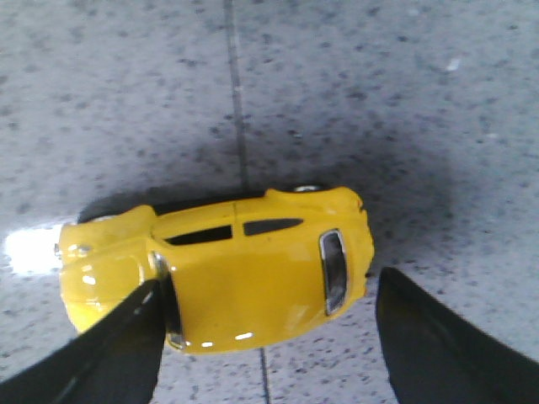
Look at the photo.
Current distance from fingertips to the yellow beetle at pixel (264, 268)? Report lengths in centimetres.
1.3 cm
